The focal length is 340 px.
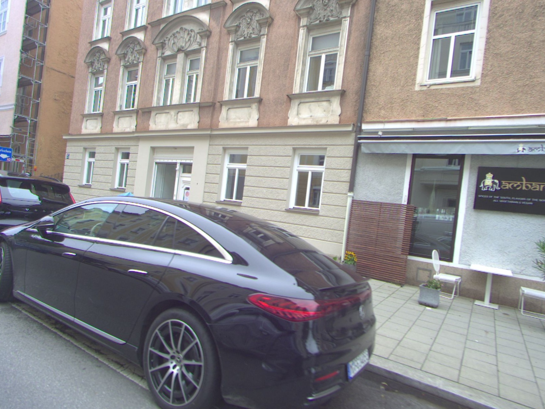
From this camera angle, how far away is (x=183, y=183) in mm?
12905

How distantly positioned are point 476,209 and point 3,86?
2318cm

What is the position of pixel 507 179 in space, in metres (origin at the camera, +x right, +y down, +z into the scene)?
(4.94, -0.51, 7.18)

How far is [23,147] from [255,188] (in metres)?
17.1

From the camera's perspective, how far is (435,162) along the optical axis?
412 inches

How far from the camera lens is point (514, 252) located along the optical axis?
23.4 ft

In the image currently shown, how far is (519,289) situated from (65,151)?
73.2ft

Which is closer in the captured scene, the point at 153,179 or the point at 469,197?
the point at 469,197

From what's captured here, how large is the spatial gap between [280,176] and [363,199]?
2651 millimetres

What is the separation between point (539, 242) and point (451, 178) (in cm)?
625

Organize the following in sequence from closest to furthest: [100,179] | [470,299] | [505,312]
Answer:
[505,312] → [470,299] → [100,179]

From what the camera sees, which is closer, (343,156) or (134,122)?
(343,156)

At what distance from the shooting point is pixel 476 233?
7.52 meters

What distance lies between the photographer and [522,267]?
703cm

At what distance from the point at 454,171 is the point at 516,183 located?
460cm

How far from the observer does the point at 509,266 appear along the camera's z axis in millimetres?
7150

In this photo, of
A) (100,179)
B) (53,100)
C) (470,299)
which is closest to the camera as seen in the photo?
(470,299)

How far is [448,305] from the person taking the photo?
6600 millimetres

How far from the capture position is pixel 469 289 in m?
7.45

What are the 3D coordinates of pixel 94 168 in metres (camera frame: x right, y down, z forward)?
(-8.35, -1.60, 15.64)

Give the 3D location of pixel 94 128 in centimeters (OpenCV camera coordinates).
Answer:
(-848, -346, 1590)

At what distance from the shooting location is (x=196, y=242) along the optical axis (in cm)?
293
